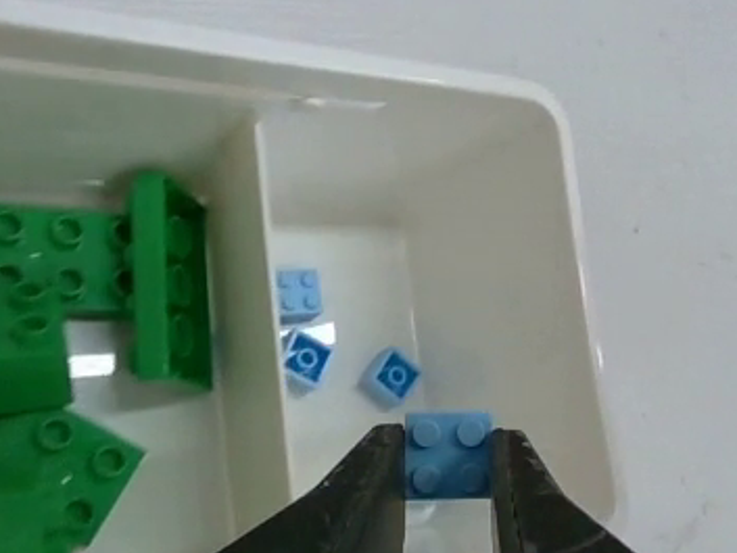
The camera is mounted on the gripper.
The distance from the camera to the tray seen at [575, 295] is 24 cm.
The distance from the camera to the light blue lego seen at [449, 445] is 15 cm.
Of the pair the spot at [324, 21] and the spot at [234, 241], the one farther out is the spot at [324, 21].
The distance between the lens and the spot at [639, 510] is 34 cm.
